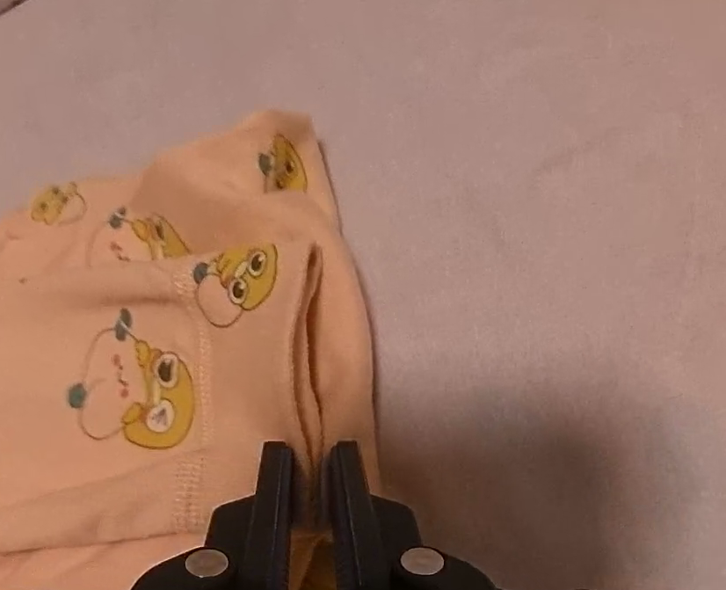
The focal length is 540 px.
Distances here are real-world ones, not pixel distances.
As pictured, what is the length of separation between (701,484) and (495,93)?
6.10 inches

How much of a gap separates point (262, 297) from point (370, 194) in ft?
0.20

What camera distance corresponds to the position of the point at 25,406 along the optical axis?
0.15 metres

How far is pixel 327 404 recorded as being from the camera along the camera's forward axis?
13.6 cm

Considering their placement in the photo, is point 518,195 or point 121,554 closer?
point 121,554

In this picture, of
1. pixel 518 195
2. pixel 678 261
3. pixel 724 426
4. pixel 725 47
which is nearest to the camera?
pixel 724 426

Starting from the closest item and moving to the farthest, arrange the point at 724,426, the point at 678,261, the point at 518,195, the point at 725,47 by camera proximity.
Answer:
the point at 724,426 → the point at 678,261 → the point at 518,195 → the point at 725,47

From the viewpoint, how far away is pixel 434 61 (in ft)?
0.70

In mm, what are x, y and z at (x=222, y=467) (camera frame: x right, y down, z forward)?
(-35, 44, 129)

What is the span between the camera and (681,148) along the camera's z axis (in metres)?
0.17

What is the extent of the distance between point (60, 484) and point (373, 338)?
103 mm

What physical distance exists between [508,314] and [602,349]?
2.9cm

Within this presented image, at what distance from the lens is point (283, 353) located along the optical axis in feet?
0.44

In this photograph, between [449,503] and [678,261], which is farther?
[678,261]

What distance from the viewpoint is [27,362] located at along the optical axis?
15.8 centimetres

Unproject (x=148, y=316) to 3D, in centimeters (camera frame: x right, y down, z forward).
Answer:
(-6.4, 0.6, 15.4)

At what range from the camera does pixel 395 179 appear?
0.18 meters

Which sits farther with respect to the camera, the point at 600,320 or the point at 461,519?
the point at 600,320

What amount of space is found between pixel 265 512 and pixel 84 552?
78 millimetres

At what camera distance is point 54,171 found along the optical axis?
0.730 feet

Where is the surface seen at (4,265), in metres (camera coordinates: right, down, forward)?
(-0.145, -0.014, 0.186)

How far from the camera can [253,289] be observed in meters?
0.14

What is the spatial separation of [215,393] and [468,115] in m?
0.13
